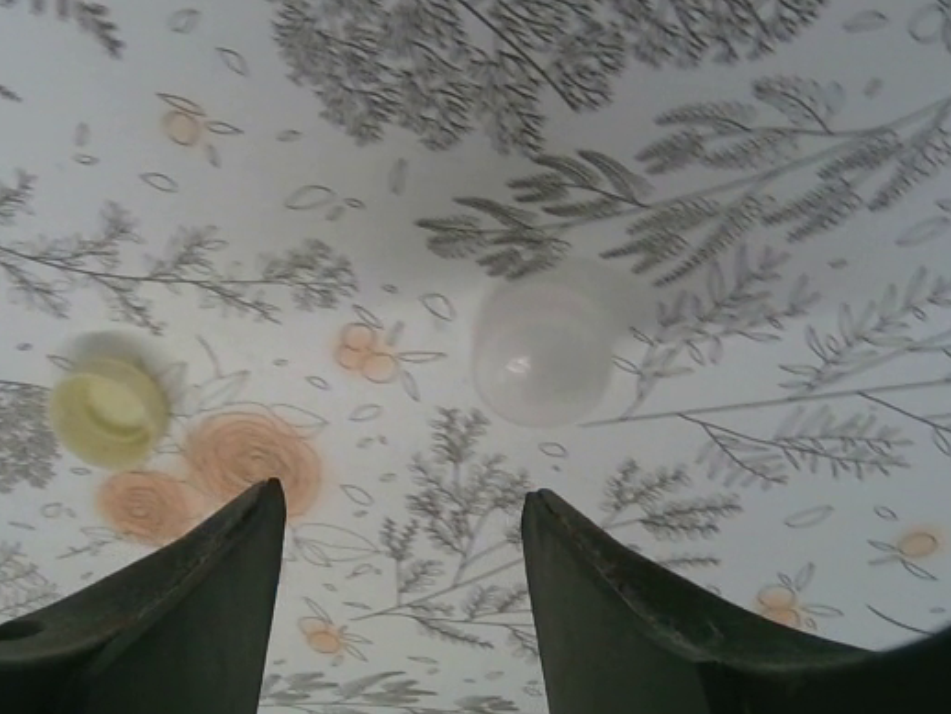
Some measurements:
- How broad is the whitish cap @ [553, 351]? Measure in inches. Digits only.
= 1.3
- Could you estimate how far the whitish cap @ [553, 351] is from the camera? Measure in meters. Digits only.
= 0.175
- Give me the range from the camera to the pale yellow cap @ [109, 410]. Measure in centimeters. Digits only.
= 20.4
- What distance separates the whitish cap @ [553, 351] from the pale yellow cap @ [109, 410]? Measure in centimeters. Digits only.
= 12.4
